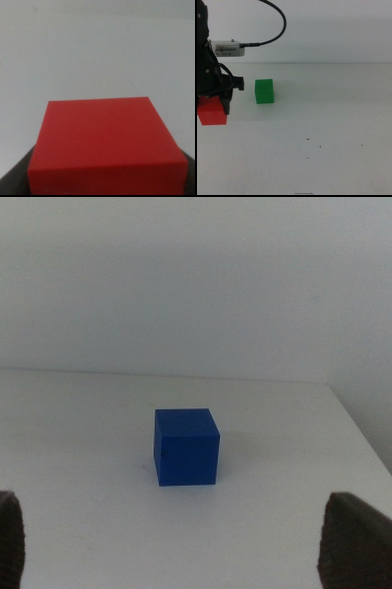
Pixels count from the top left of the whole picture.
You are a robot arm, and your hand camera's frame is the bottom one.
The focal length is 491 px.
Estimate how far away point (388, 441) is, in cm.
68.2
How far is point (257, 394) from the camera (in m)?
0.619
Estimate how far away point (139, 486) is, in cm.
43.1
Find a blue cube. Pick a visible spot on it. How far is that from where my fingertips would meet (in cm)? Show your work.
Where the fingertips would meet: pixel (172, 528), depth ~ 11.9 cm
Blue cube: pixel (186, 446), depth ~ 41.4 cm
Ahead = object depth - fingertip depth = 41.4 - 11.9 = 29.5 cm
Right of the fingertips ~ 3.1 cm
Down from the fingertips ~ 1.1 cm
Total distance = sqrt(ahead**2 + right**2 + down**2) = sqrt(29.5**2 + 3.1**2 + 1.1**2) = 29.7 cm
